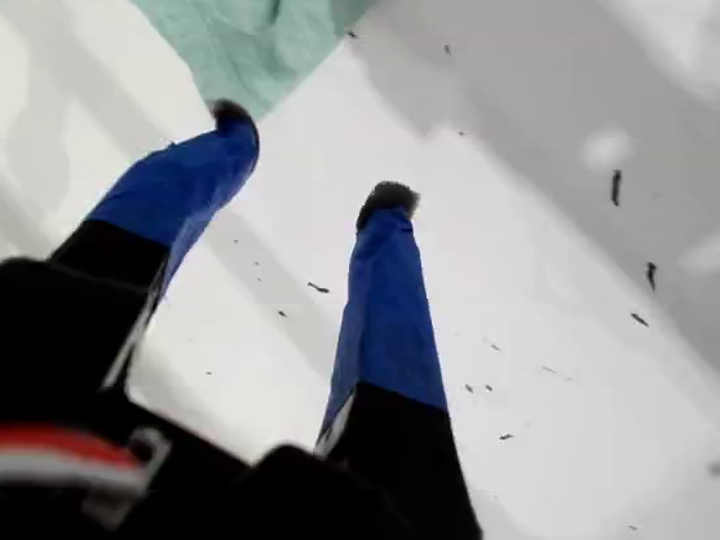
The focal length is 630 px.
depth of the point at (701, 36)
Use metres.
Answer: 0.164 m
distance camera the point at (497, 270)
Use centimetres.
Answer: 23.4 cm
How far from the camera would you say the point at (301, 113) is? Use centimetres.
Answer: 25.3 cm
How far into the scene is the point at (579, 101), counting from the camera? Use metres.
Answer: 0.189 m
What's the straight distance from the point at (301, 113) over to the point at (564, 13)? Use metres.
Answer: 0.109 m
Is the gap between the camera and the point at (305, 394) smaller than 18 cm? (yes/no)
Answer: no
